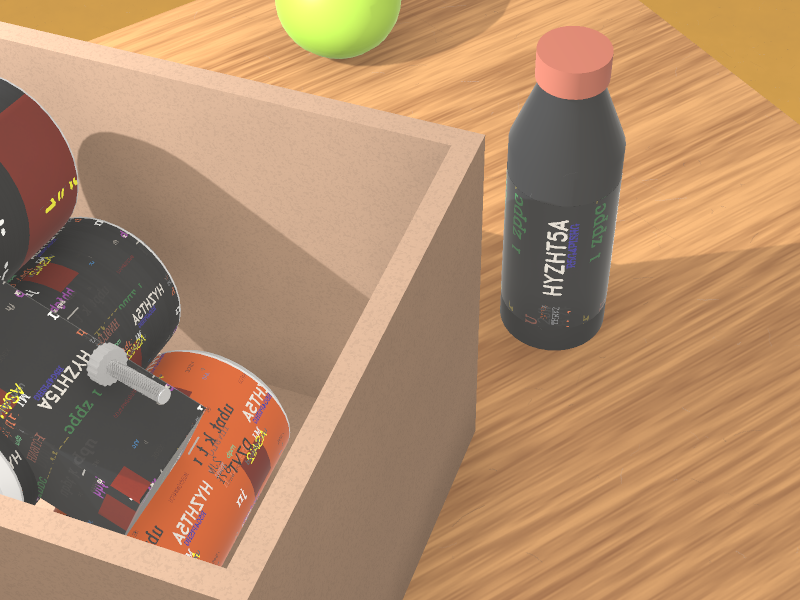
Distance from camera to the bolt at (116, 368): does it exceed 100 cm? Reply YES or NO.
NO

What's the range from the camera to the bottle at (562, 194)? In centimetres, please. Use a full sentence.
The camera is separated from the bottle at (562, 194) by 59.1 cm.

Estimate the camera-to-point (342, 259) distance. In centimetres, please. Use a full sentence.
From the lens, point (342, 259) is about 56.8 cm away.

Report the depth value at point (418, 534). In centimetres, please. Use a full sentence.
The depth of point (418, 534) is 57.3 cm.

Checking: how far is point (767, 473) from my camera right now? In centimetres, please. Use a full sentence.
Point (767, 473) sits 61.4 cm from the camera.

